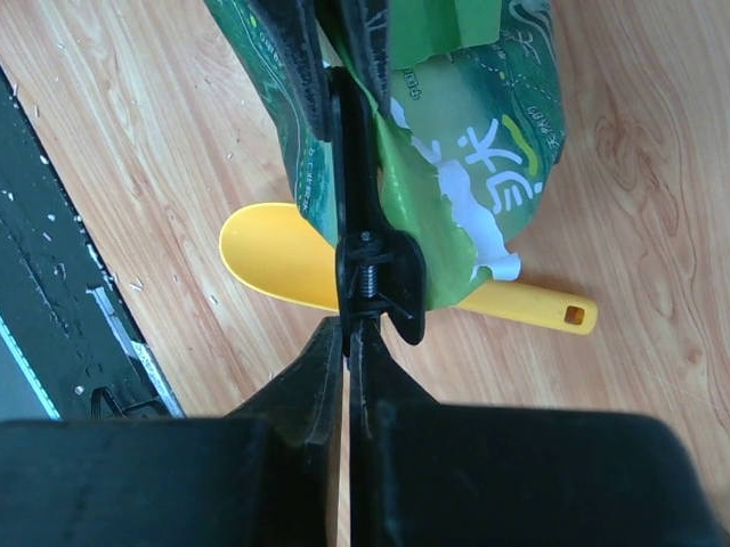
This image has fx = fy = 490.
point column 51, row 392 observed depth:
41.8 cm
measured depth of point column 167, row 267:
36.6 cm
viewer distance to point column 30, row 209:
37.0 cm
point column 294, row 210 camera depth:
31.8 cm
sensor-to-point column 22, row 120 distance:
35.0 cm
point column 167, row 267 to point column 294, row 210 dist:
12.1 cm
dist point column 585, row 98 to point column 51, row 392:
47.1 cm
